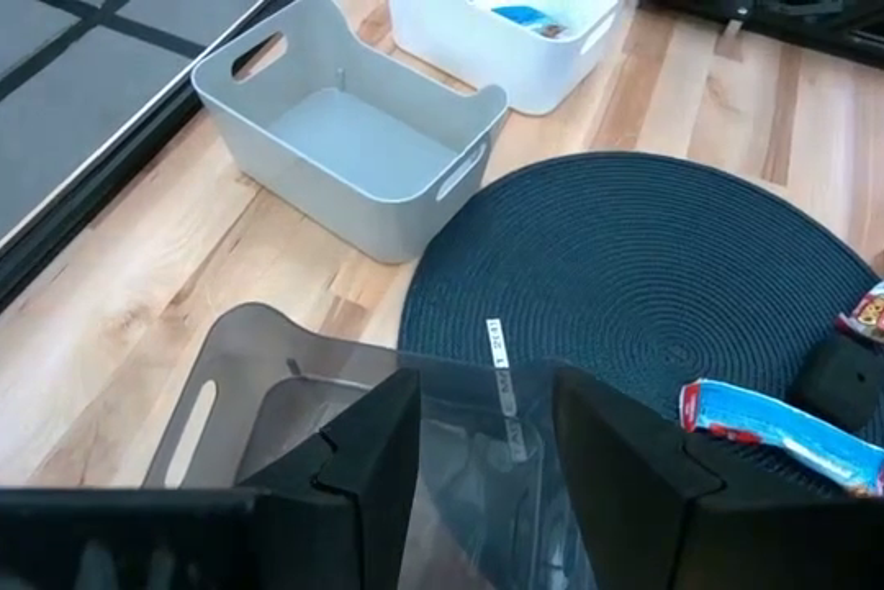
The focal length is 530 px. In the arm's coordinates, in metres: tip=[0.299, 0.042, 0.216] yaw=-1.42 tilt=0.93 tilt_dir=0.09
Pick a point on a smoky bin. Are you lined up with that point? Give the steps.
Smoky bin: pixel (243, 394)
Where the gripper would land if it went straight down: (428, 553)
Offset right in the image ~ -0.120 m
Offset up in the image ~ 0.090 m
Image right, in the arm's axes = (cos(yaw), sin(yaw)) = (cos(-1.42), sin(-1.42)) = (0.150, -0.989)
Image up, in the arm's axes = (-sin(yaw), cos(yaw)) = (0.989, 0.150)
Move = offset right * image right + offset up * image up = -0.120 * (0.150, -0.989) + 0.090 * (0.989, 0.150) = (0.071, 0.132) m
Target = tip + move = (0.299, 0.042) + (0.071, 0.132) = (0.370, 0.174) m
Distance to move = sqrt(0.071**2 + 0.132**2) = 0.150 m
Lined up (within 0.02 m)? 0.150 >= 0.02, so no
